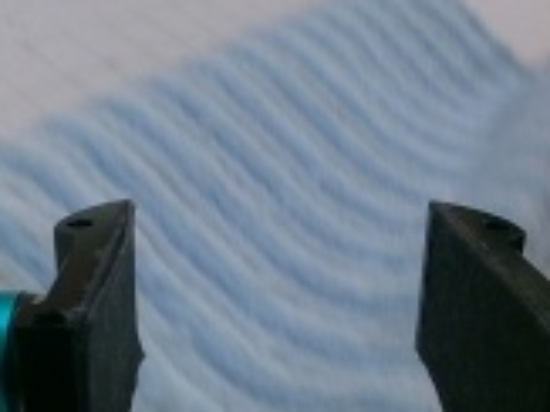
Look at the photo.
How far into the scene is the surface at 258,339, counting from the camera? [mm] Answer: The camera is 170 millimetres from the surface at 258,339.
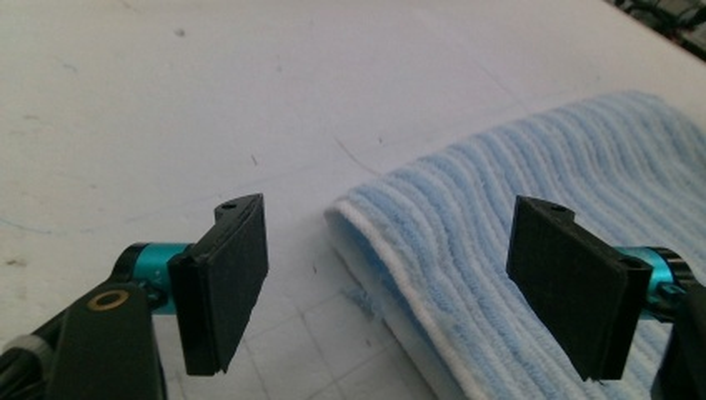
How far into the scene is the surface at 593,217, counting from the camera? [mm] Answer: The camera is 178 millimetres from the surface at 593,217.
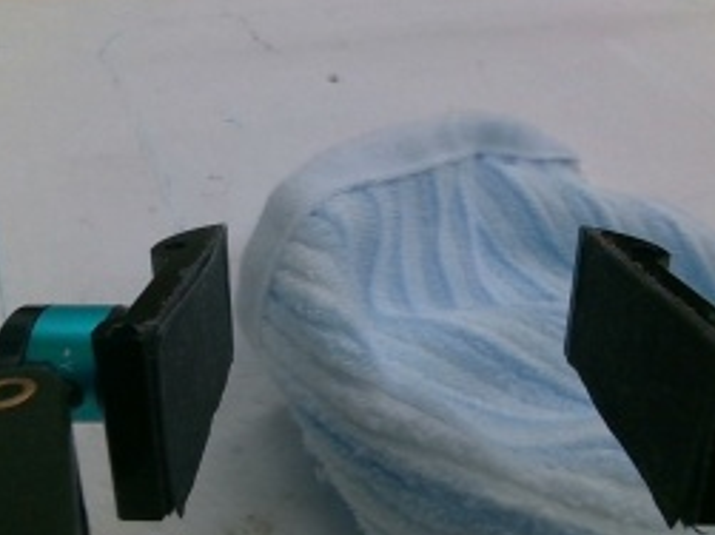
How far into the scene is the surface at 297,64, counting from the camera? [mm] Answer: The camera is 280 millimetres from the surface at 297,64.
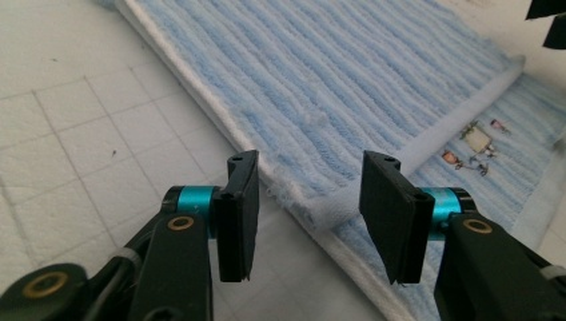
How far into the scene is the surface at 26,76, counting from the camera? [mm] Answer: The camera is 123 millimetres from the surface at 26,76.
